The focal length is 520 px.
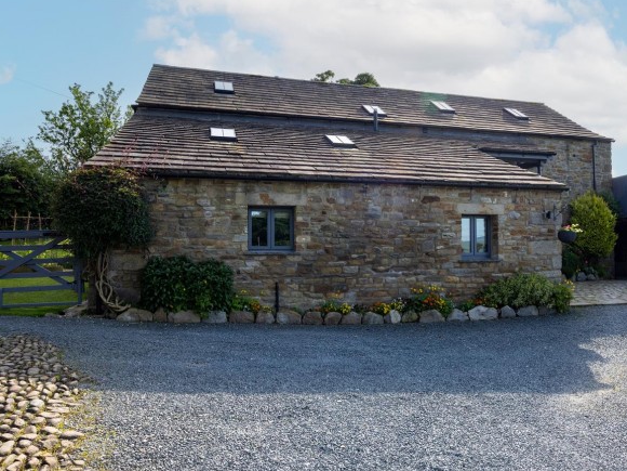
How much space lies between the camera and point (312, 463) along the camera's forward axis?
397 centimetres

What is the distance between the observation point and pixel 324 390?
583 cm

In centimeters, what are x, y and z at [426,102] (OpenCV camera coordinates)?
(407, -478, 1861)

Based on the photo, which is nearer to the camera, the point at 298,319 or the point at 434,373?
the point at 434,373

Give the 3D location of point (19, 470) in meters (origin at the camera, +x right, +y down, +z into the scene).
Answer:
(-2.05, 1.65, 3.78)

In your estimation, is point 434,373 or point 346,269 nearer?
point 434,373

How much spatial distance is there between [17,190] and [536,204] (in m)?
19.0

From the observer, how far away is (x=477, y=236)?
39.4 ft

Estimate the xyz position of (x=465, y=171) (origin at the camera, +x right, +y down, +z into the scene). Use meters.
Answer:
(3.62, -1.52, 12.28)

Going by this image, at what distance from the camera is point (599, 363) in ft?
23.7

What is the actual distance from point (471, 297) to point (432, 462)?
794cm

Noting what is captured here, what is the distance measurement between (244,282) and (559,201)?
8101 mm

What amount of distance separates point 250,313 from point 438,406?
17.8ft

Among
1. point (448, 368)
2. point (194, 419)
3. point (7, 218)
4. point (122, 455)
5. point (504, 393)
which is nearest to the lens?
point (122, 455)

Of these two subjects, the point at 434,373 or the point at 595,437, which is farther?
the point at 434,373

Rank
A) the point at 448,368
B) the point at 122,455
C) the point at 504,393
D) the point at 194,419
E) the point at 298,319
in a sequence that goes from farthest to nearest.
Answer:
1. the point at 298,319
2. the point at 448,368
3. the point at 504,393
4. the point at 194,419
5. the point at 122,455

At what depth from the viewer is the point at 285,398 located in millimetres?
5474

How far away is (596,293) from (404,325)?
6.29 m

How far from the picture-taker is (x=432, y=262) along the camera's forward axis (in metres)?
11.4

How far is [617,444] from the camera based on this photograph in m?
4.41

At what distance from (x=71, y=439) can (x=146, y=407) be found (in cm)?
85

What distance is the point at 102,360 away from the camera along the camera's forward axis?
678cm

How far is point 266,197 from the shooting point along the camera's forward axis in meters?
10.7
